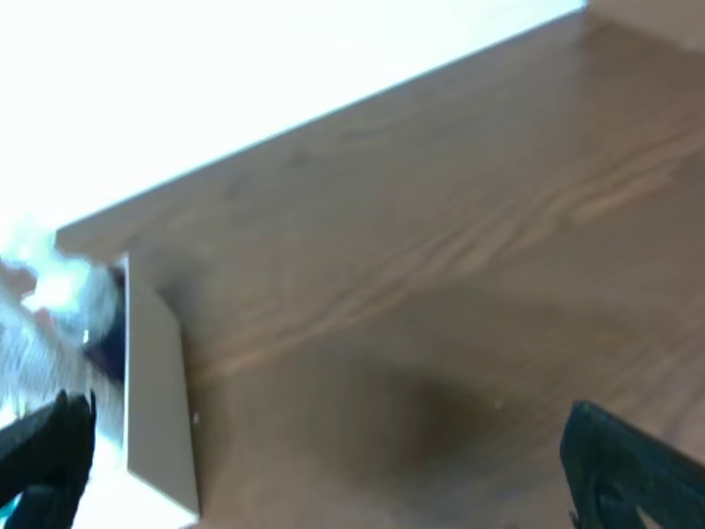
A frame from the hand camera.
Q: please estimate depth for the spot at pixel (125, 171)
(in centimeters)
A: ~58.7 centimetres
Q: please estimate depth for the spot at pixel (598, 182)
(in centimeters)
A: ~44.4 centimetres
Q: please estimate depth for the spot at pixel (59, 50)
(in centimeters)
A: ~48.6 centimetres
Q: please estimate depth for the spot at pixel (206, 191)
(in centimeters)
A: ~58.7 centimetres
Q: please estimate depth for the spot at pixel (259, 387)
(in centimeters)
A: ~37.6 centimetres
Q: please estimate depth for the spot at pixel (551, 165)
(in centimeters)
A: ~47.6 centimetres
